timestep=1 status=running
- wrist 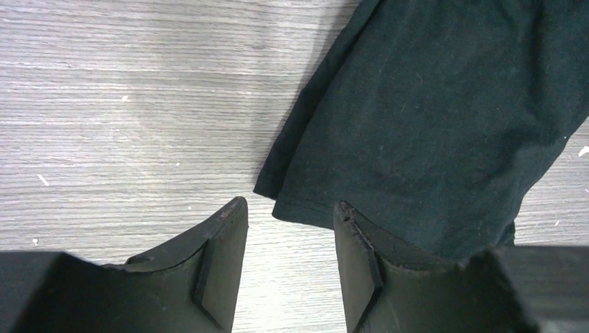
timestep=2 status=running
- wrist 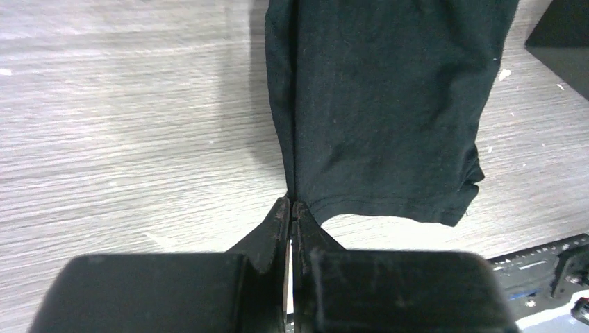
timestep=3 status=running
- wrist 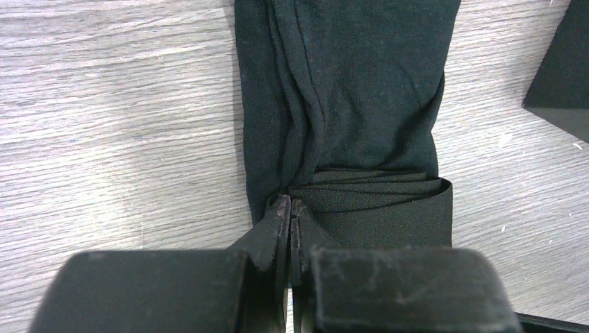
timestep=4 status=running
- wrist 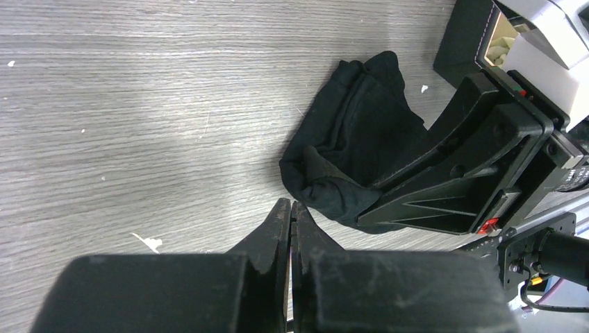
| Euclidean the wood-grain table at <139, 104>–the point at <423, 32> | 10 inches. |
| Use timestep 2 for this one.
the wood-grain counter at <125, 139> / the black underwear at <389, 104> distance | 7 inches. |
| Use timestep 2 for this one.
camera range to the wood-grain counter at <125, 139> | 7 inches. |
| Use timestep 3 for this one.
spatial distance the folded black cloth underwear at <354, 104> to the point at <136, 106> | 4 inches. |
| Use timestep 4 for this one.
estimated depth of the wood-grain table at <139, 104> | 7 inches. |
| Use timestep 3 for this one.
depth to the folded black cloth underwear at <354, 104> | 6 inches. |
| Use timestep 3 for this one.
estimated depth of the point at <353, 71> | 5 inches. |
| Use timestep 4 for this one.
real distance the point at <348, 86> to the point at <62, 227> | 9 inches. |
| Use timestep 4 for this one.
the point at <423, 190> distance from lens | 8 inches. |
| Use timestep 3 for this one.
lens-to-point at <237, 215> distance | 6 inches. |
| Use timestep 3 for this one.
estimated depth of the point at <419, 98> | 6 inches. |
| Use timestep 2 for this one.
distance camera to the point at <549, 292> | 15 inches. |
